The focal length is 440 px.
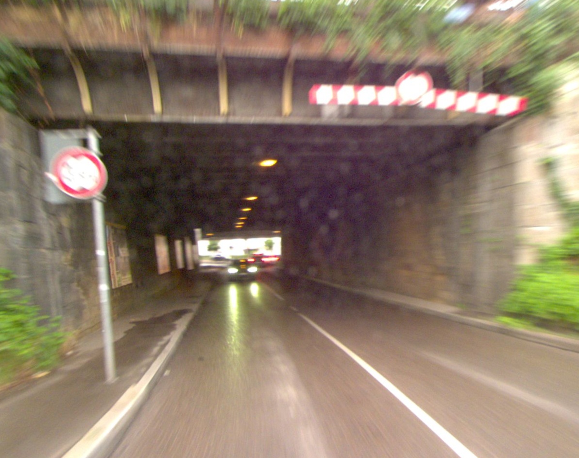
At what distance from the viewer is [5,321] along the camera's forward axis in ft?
23.2

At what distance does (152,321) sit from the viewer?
12291 mm

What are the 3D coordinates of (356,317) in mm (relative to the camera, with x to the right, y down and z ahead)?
(1875, 2412, 11684)

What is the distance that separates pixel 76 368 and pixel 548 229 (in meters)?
8.96

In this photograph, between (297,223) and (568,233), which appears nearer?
(568,233)

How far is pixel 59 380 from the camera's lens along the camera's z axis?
6.62m

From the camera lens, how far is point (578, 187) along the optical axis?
8.53 meters

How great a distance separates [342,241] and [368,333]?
1309 centimetres

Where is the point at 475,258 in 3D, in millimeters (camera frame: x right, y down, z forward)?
(4383, 689, 9924)

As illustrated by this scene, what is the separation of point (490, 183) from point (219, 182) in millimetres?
9500

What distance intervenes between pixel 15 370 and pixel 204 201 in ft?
52.7

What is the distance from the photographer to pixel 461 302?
10494 millimetres

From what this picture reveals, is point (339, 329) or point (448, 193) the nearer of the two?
point (339, 329)

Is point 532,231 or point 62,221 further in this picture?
point 62,221

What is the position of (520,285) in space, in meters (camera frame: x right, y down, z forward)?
(4.58, 1.10, 8.25)

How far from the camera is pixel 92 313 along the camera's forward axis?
10.2 m

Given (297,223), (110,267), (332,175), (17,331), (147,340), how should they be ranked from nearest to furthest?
(17,331) → (147,340) → (110,267) → (332,175) → (297,223)

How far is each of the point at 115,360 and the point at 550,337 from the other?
7.54 metres

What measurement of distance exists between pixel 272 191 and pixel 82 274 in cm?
1040

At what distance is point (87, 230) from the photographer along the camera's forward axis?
1077 centimetres

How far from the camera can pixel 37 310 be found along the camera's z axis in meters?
7.62

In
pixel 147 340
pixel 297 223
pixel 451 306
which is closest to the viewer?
pixel 147 340

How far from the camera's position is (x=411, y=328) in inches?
377
